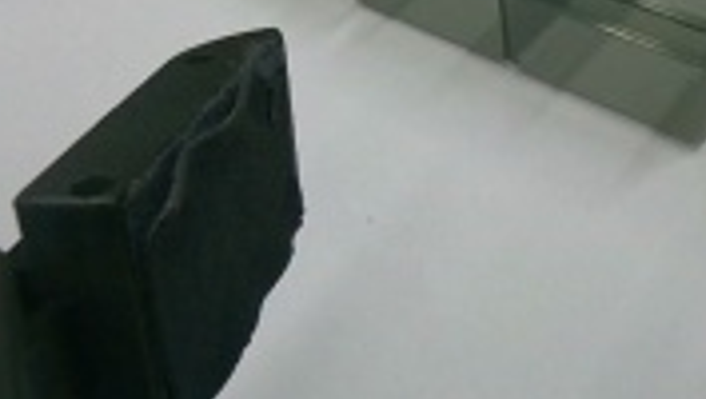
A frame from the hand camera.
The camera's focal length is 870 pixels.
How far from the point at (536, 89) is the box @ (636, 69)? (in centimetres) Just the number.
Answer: 3.6
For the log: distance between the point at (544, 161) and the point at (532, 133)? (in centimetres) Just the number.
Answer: 1.1
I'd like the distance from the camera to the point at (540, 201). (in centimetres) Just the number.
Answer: 22.0
